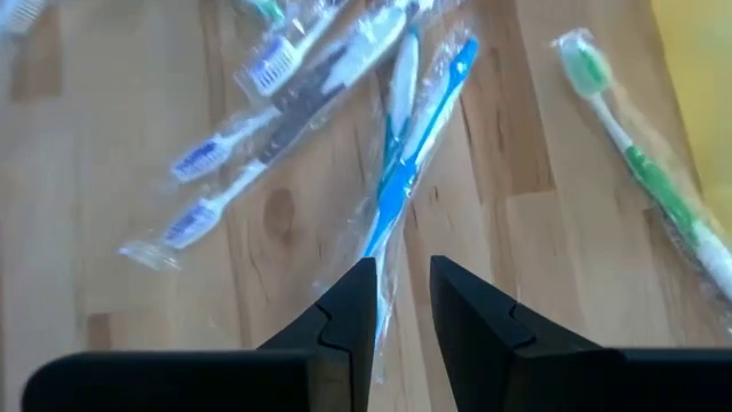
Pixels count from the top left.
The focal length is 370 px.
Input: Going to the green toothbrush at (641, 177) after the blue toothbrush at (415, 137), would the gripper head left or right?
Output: right
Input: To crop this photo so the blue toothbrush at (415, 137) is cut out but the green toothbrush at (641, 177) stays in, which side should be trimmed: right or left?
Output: left
